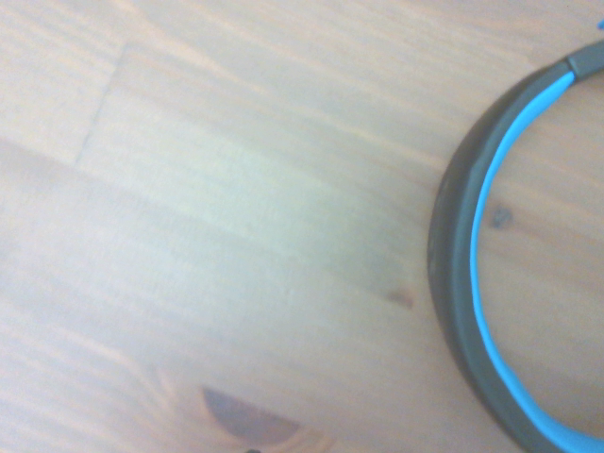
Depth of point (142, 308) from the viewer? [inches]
7.2 inches
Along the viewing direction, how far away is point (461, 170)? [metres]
0.169 metres
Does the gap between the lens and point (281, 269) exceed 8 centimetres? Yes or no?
Yes
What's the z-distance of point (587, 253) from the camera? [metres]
0.198 metres
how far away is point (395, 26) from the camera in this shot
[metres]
0.198 metres
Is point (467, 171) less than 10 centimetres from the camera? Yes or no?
No
